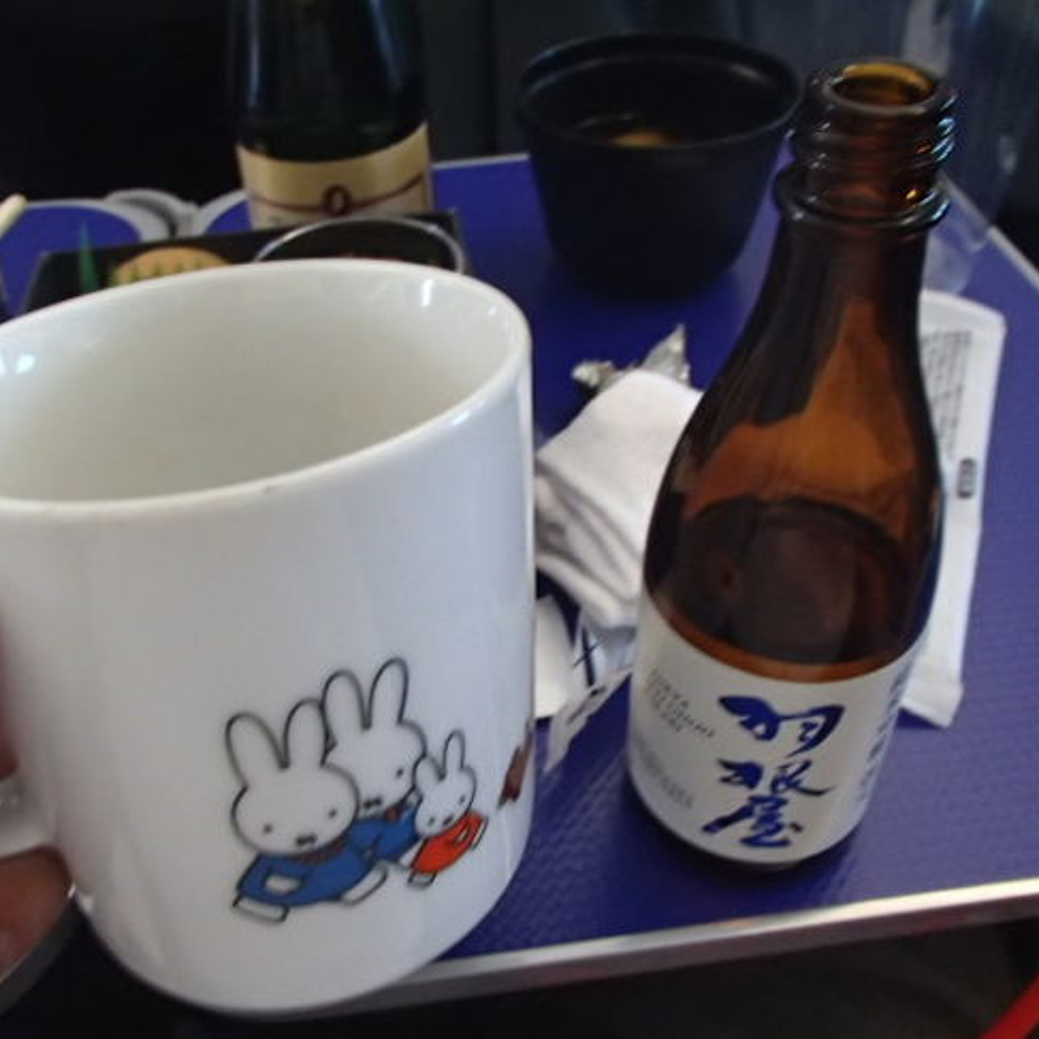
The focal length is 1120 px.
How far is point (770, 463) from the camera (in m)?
0.17
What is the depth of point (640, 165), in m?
0.37
